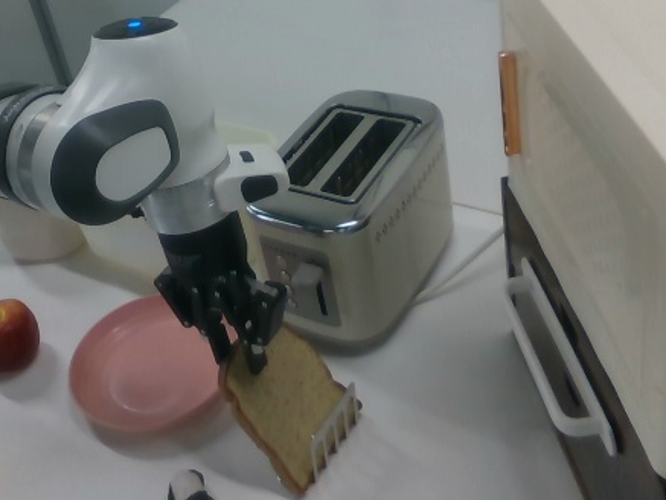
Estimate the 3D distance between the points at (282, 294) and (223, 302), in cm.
5.4
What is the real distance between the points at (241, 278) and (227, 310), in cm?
3.8
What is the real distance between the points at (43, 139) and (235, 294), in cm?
24.8
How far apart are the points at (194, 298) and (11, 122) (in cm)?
24.9
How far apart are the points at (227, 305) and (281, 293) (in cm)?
5.0
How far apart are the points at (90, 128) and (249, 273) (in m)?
0.233
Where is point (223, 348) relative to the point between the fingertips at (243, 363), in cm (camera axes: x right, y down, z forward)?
-1.9, -1.4, 0.5
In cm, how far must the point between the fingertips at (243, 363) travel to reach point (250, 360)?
3.1
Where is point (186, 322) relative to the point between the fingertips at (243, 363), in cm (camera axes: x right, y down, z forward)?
-5.4, -4.1, -0.5
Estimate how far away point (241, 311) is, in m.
0.853
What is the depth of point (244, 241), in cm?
82.4
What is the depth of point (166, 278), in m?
0.881
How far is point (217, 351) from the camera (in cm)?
89.0
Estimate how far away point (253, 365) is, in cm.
86.5
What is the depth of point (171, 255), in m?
0.807
